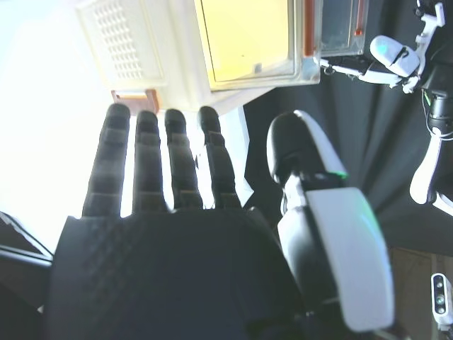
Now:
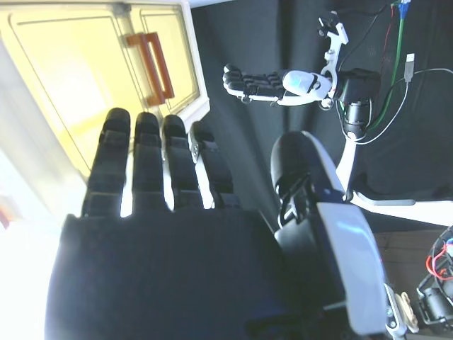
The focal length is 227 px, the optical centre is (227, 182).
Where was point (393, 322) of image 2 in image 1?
[441, 309]
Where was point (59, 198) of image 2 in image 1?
[198, 86]
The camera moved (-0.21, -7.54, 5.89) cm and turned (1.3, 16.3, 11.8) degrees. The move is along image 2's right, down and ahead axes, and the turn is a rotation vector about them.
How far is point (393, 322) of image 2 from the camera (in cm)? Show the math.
Match in image 1: (441, 309)
Lens distortion: too large to triangulate
Depth by eye: about 31.8 cm
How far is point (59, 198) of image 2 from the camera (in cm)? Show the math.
Match in image 1: (198, 86)
Lens distortion: too large to triangulate
Depth by eye: about 12.1 cm
